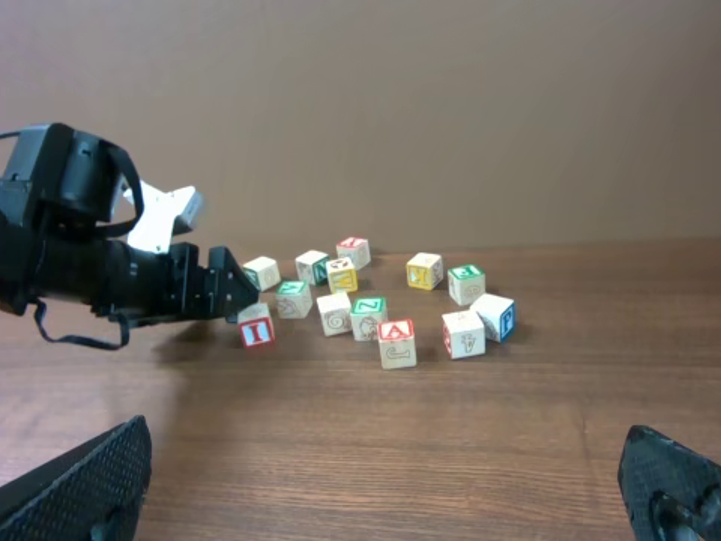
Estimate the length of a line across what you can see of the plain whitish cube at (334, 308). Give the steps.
Physical size ~ 3.7 cm
Edge pixels: (332, 295), (340, 332)
Size in the image = sqrt((340 - 332)**2 + (332 - 295)**2) = 38 px
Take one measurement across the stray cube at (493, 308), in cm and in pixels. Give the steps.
Physical size ~ 4.3 cm
Edge pixels: (485, 293), (508, 334)
Size in the image = sqrt((508 - 485)**2 + (334 - 293)**2) = 47 px
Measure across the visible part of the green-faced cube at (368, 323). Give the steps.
Physical size ~ 4.0 cm
Edge pixels: (368, 298), (368, 340)
Size in the image = 340 - 298 = 42 px
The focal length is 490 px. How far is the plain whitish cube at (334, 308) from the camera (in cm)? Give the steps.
Distance from the camera = focal length * physical size / size in the image = 490 * 3.7 / 38 = 47.7 cm
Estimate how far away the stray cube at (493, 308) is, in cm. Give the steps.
Distance from the camera = focal length * physical size / size in the image = 490 * 4.3 / 47 = 44.8 cm
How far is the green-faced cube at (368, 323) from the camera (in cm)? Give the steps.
Distance from the camera = focal length * physical size / size in the image = 490 * 4.0 / 42 = 46.7 cm
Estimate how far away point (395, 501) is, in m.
0.30
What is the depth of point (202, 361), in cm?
46.8
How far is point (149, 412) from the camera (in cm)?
40.7
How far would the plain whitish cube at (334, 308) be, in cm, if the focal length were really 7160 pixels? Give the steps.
Distance from the camera = focal length * physical size / size in the image = 7160 * 3.7 / 38 = 697.2 cm
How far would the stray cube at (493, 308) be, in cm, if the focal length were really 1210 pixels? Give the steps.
Distance from the camera = focal length * physical size / size in the image = 1210 * 4.3 / 47 = 110.7 cm
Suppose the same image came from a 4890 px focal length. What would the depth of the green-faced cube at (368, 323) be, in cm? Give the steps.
Distance from the camera = focal length * physical size / size in the image = 4890 * 4.0 / 42 = 465.7 cm
